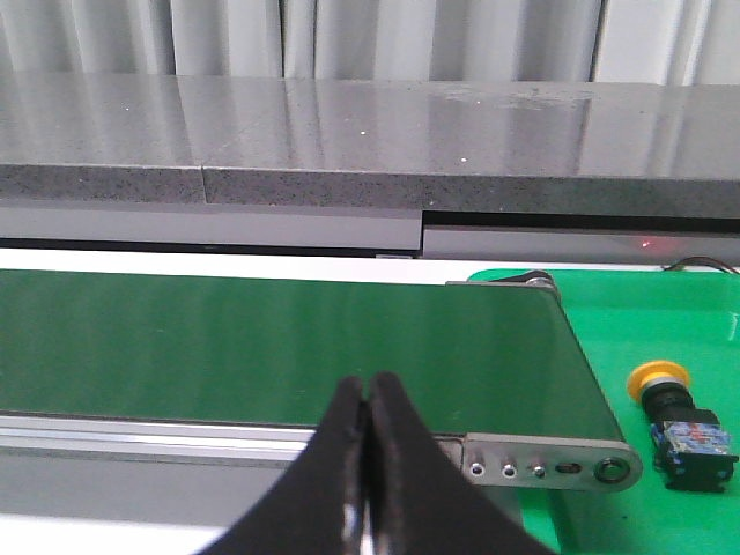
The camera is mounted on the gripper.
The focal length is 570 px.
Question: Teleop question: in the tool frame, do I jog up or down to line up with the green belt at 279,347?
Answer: It's down in the gripper's frame.

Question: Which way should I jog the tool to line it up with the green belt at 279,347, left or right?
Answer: From what I can see, left.

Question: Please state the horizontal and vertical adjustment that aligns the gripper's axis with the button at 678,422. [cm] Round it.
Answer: The gripper should go 18 centimeters right and 13 centimeters down.

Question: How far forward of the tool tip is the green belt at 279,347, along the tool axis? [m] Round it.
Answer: Roughly 0.20 meters.

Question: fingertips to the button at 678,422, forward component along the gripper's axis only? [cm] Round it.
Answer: It's 19 centimeters.

